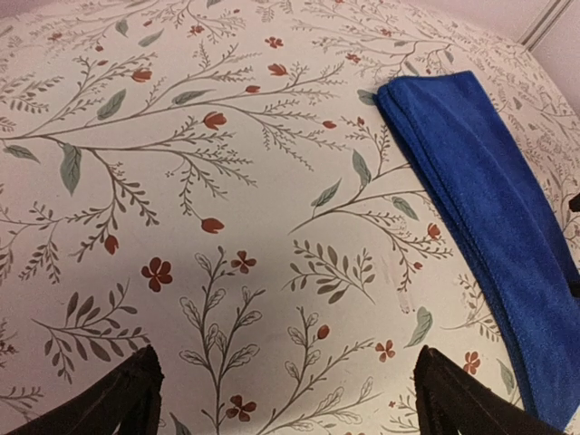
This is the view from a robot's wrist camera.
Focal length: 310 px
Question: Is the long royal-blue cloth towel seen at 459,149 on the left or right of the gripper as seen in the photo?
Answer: Right, as far as I can tell.

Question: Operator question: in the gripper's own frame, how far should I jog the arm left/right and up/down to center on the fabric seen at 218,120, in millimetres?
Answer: Aligning the claw with the fabric seen at 218,120 in gripper coordinates takes 46 millimetres left and 59 millimetres up.

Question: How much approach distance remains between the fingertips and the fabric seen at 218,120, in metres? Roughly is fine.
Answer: Roughly 0.14 metres.

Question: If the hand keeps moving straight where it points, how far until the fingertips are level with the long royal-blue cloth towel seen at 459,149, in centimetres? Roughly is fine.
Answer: The long royal-blue cloth towel seen at 459,149 is 16 centimetres ahead.

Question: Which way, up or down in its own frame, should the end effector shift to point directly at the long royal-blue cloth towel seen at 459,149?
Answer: In gripper coordinates, pointing straight at the long royal-blue cloth towel seen at 459,149 requires the gripper to move up.

